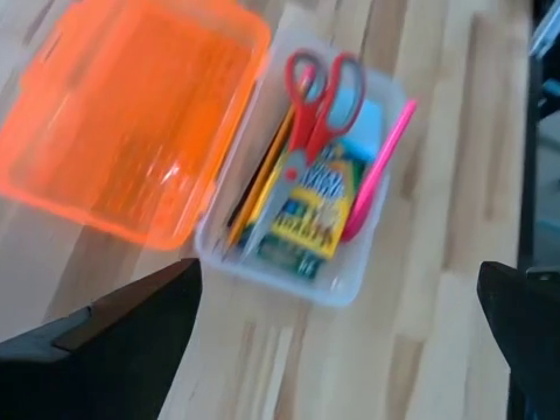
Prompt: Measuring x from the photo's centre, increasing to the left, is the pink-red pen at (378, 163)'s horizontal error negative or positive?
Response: Negative

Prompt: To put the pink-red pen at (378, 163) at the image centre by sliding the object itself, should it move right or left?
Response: Left

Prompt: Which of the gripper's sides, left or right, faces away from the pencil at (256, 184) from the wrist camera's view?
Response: Right

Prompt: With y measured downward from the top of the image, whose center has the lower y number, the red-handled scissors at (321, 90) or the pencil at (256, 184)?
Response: The red-handled scissors

